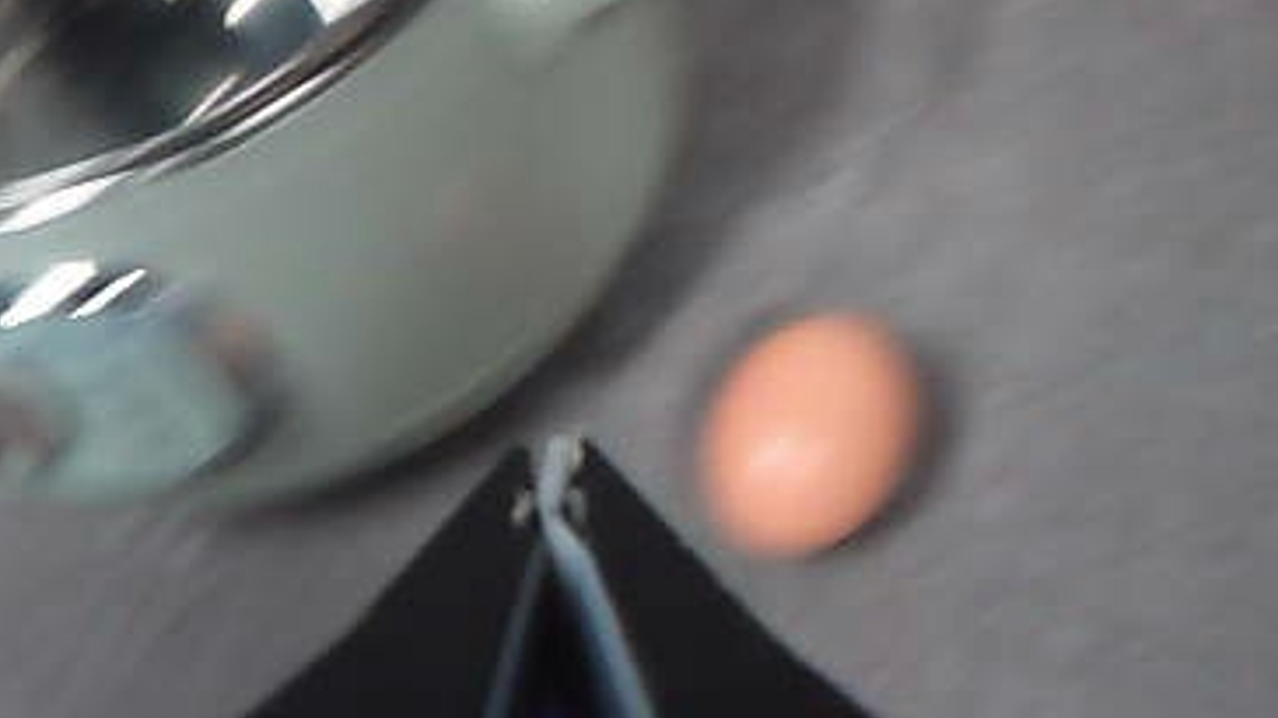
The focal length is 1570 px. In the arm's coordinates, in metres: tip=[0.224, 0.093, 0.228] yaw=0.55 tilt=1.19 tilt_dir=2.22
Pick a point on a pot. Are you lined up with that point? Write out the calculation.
Pot: pixel (351, 222)
Spot straight below the gripper: below the image
Gap right in the image ≈ -0.070 m
Gap up in the image ≈ 0.154 m
Image right, in the arm's axes = (cos(yaw), sin(yaw)) = (cos(0.55), sin(0.55)) = (0.853, 0.523)
Image up, in the arm's axes = (-sin(yaw), cos(yaw)) = (-0.523, 0.853)
Move = gap right × image right + gap up × image up = -0.070 × (0.853, 0.523) + 0.154 × (-0.523, 0.853) = (-0.140, 0.095) m
Target = tip + move = (0.224, 0.093) + (-0.140, 0.095) = (0.084, 0.188) m
Distance to move = √((-0.140)² + 0.095²) = 0.169 m
Lined up (within 0.02 m)? 0.169 ≥ 0.02, so no
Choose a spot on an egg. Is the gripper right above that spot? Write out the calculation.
Egg: pixel (814, 432)
Spot straight below the gripper: below the image
Gap right in the image ≈ 0.017 m
Gap up in the image ≈ 0.135 m
Image right, in the arm's axes = (cos(yaw), sin(yaw)) = (cos(0.55), sin(0.55)) = (0.853, 0.523)
Image up, in the arm's axes = (-sin(yaw), cos(yaw)) = (-0.523, 0.853)
Move = gap right × image right + gap up × image up = 0.017 × (0.853, 0.523) + 0.135 × (-0.523, 0.853) = (-0.056, 0.124) m
Target = tip + move = (0.224, 0.093) + (-0.056, 0.124) = (0.168, 0.217) m
Distance to move = √((-0.056)² + 0.124²) = 0.136 m
Lined up (within 0.02 m)? 0.136 ≥ 0.02, so no
